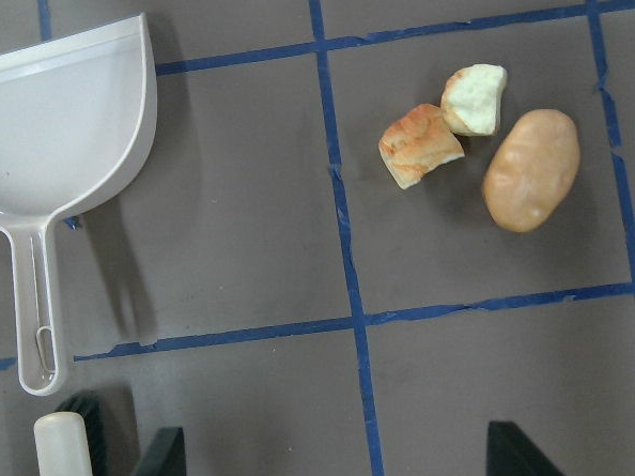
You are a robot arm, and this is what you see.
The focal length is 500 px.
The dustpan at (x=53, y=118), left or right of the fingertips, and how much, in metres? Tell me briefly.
0.225 m to the left to line up with the dustpan at (x=53, y=118).
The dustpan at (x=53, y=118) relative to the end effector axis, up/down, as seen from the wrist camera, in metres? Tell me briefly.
0.151 m up relative to the gripper axis.
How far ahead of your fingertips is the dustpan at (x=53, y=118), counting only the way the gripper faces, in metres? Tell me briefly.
Estimated 0.288 m.
